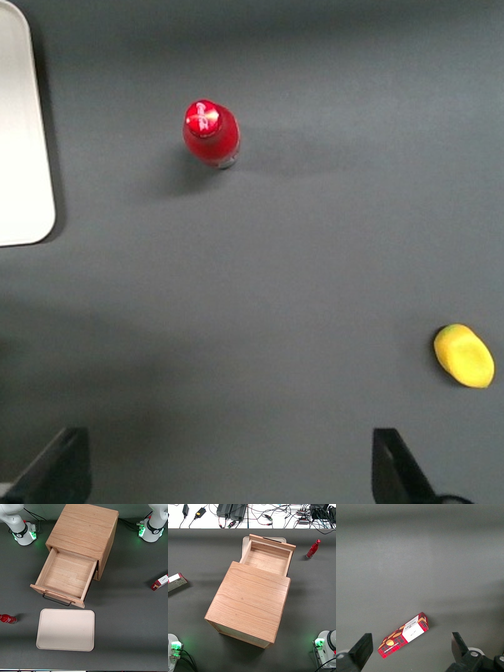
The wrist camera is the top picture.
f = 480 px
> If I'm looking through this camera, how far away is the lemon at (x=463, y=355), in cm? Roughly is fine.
It's 53 cm away.
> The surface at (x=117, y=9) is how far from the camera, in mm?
That's 550 mm.
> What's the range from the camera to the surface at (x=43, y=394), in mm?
582 mm from the camera.
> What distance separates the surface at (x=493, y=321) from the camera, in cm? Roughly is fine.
Roughly 57 cm.
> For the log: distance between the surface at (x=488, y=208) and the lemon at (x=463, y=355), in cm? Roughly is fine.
About 18 cm.
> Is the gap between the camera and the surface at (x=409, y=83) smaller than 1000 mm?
yep
